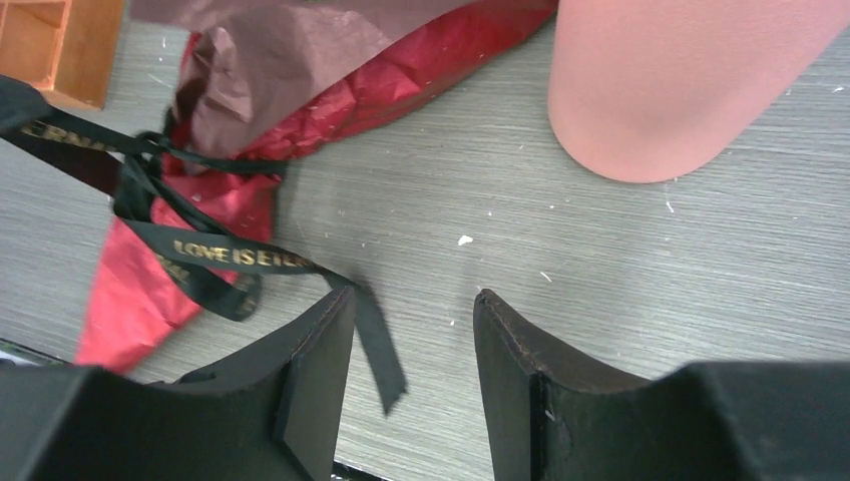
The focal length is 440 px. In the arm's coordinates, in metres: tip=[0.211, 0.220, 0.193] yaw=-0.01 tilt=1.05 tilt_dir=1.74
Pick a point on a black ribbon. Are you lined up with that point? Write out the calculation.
Black ribbon: pixel (72, 142)
Spot straight below the gripper: (488, 304)
Error right in the picture ≈ -0.191 m
Error up in the picture ≈ 0.083 m
Picture right, in the arm's axes = (cos(yaw), sin(yaw)) = (cos(-0.01), sin(-0.01)) = (1.000, -0.010)
Picture up, in the arm's axes = (-sin(yaw), cos(yaw)) = (0.010, 1.000)
Move = error right × picture right + error up × picture up = -0.191 × (1.000, -0.010) + 0.083 × (0.010, 1.000) = (-0.190, 0.085) m
New position = tip + move = (0.211, 0.220) + (-0.190, 0.085) = (0.021, 0.305) m
Length of the move = √((-0.190)² + 0.085²) = 0.208 m
Lined up (within 0.02 m)? 0.208 ≥ 0.02, so no
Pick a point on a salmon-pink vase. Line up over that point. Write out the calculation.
Salmon-pink vase: pixel (674, 67)
Spot straight below the gripper: (488, 304)
Error right in the picture ≈ 0.094 m
Error up in the picture ≈ 0.084 m
Picture right, in the arm's axes = (cos(yaw), sin(yaw)) = (cos(-0.01), sin(-0.01)) = (1.000, -0.010)
Picture up, in the arm's axes = (-sin(yaw), cos(yaw)) = (0.010, 1.000)
Move = error right × picture right + error up × picture up = 0.094 × (1.000, -0.010) + 0.084 × (0.010, 1.000) = (0.095, 0.083) m
New position = tip + move = (0.211, 0.220) + (0.095, 0.083) = (0.306, 0.303) m
Length of the move = √(0.095² + 0.083²) = 0.126 m
Lined up to begin with (within 0.02 m)? 0.126 ≥ 0.02, so no
